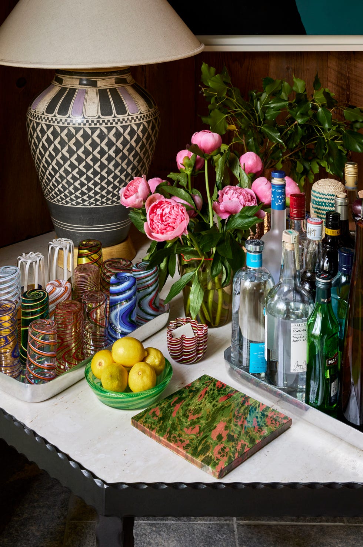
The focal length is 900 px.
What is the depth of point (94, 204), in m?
2.062
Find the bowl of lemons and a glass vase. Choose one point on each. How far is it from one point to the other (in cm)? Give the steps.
Bowl of lemons: pixel (128, 374), depth ≈ 162.7 cm
Glass vase: pixel (210, 294), depth ≈ 185.9 cm
Difference across the image ≈ 21.1 cm
Depth difference = 185.9 − 162.7 = 23.2 cm
Straight-line distance = √(difference across the image² + depth difference²) = √(21.1² + 23.2²) = 31.4 cm
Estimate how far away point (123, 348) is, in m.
1.636
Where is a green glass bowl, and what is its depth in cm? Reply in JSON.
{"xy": [129, 395], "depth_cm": 158.9}
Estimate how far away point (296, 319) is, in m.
1.556
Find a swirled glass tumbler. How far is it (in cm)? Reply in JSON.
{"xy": [69, 335], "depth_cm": 169.4}
